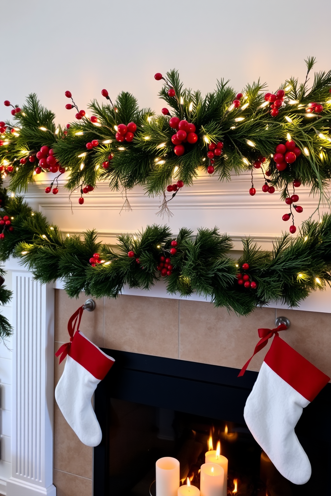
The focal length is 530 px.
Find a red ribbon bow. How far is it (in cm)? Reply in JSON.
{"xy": [71, 332], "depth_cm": 167.8}
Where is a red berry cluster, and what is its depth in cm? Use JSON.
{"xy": [295, 207], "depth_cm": 129.9}
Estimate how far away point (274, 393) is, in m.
1.410
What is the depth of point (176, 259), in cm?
140.7
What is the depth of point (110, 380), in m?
1.700
